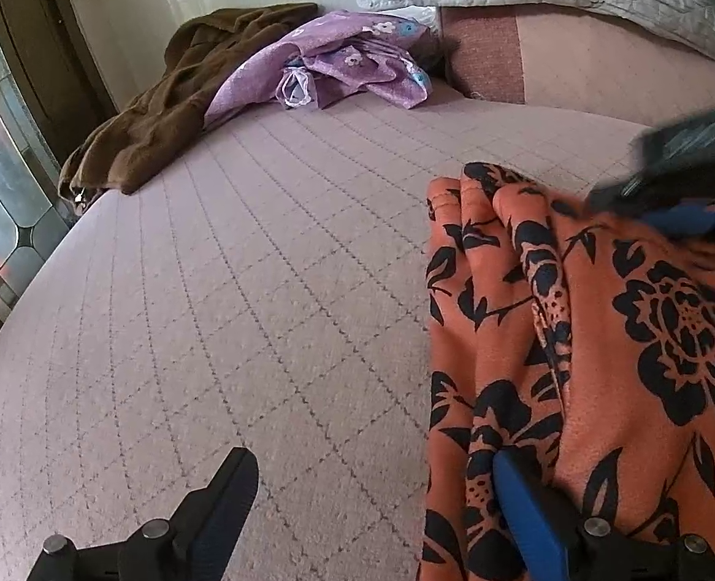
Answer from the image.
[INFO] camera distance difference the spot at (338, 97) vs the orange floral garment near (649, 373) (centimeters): 34
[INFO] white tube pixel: can't see any white tube
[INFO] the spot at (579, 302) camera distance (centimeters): 11
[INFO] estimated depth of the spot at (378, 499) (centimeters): 12
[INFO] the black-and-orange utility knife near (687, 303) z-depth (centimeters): not in the image
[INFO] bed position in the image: (227, 274)
